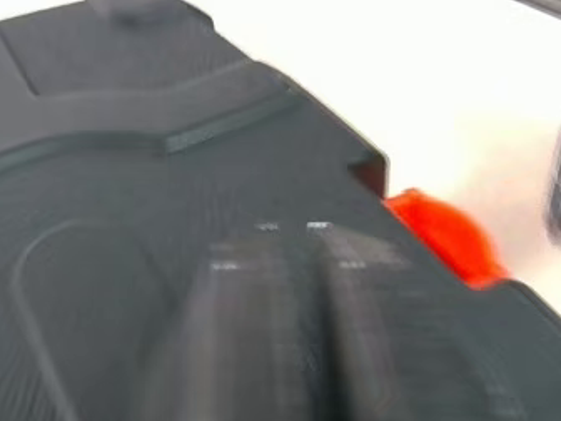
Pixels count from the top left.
How far from the camera would you say point (69, 279) is? Roughly is fine. 4 in
Let me check the distance from point (204, 55) to point (281, 334). Roughly is fine. 4 in
In the actual world, point (69, 279) is how far from point (518, 360)? Roughly is fine. 3 in
How far is point (204, 55) from where the picture was taken? Roughly is fine. 6 in
Which of point (217, 37) and point (281, 334) is at the front, depth-wise? Point (281, 334)
